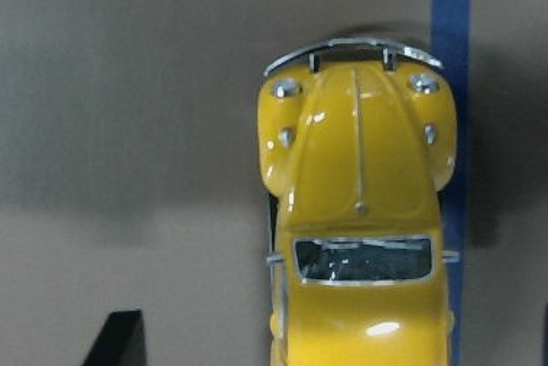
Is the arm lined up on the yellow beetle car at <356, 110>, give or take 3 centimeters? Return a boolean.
false
